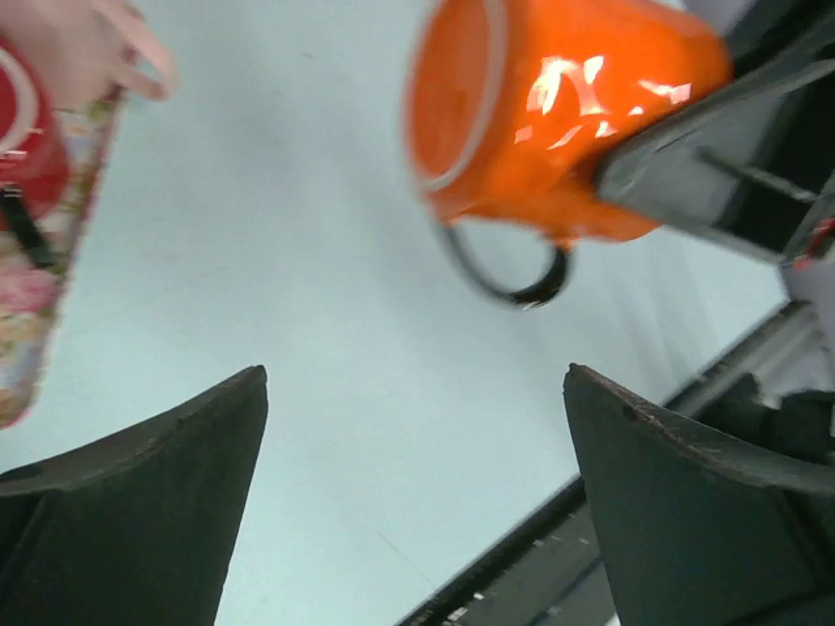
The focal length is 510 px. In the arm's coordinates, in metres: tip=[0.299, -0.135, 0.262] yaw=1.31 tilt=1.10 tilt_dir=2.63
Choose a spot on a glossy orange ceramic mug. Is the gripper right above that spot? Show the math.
Glossy orange ceramic mug: at (529, 88)
Where the gripper would land: (265, 390)
Error right in the image ≈ 0.022 m
Error up in the image ≈ 0.081 m
Image right, in the arm's axes = (cos(yaw), sin(yaw)) = (cos(1.31), sin(1.31)) = (0.258, 0.966)
Image up, in the arm's axes = (-sin(yaw), cos(yaw)) = (-0.966, 0.258)
Move = error right × image right + error up × image up = 0.022 × (0.258, 0.966) + 0.081 × (-0.966, 0.258) = (-0.073, 0.042) m
Goal = tip + move = (0.299, -0.135) + (-0.073, 0.042) = (0.226, -0.093) m
Distance to move = √((-0.073)² + 0.042²) = 0.084 m
Lined up (within 0.02 m)? 0.084 ≥ 0.02, so no
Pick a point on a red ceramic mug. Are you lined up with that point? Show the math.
Red ceramic mug: at (33, 153)
Where the gripper would land: (265, 390)
Error right in the image ≈ -0.135 m
Error up in the image ≈ 0.117 m
Image right, in the arm's axes = (cos(yaw), sin(yaw)) = (cos(1.31), sin(1.31)) = (0.258, 0.966)
Image up, in the arm's axes = (-sin(yaw), cos(yaw)) = (-0.966, 0.258)
Move = error right × image right + error up × image up = -0.135 × (0.258, 0.966) + 0.117 × (-0.966, 0.258) = (-0.148, -0.100) m
Goal = tip + move = (0.299, -0.135) + (-0.148, -0.100) = (0.151, -0.235) m
Distance to move = √((-0.148)² + (-0.100)²) = 0.179 m
Lined up (within 0.02 m)? 0.179 ≥ 0.02, so no
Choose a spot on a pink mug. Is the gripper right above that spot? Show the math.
Pink mug: at (73, 42)
Where the gripper would land: (265, 390)
Error right in the image ≈ -0.126 m
Error up in the image ≈ 0.191 m
Image right, in the arm's axes = (cos(yaw), sin(yaw)) = (cos(1.31), sin(1.31)) = (0.258, 0.966)
Image up, in the arm's axes = (-sin(yaw), cos(yaw)) = (-0.966, 0.258)
Move = error right × image right + error up × image up = -0.126 × (0.258, 0.966) + 0.191 × (-0.966, 0.258) = (-0.217, -0.072) m
Goal = tip + move = (0.299, -0.135) + (-0.217, -0.072) = (0.082, -0.207) m
Distance to move = √((-0.217)² + (-0.072)²) = 0.229 m
Lined up (within 0.02 m)? 0.229 ≥ 0.02, so no
